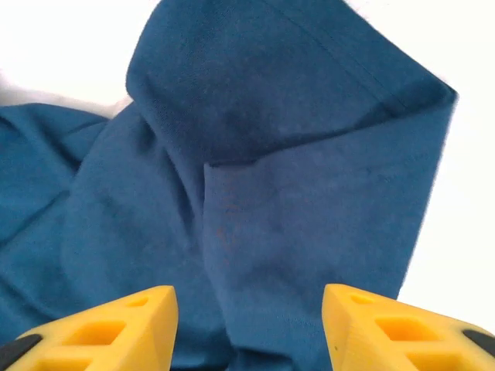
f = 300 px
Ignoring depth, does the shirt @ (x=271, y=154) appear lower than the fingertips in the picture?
No.
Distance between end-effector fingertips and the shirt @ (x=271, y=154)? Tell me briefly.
The gap from the gripper tips to the shirt @ (x=271, y=154) is around 0.091 metres.
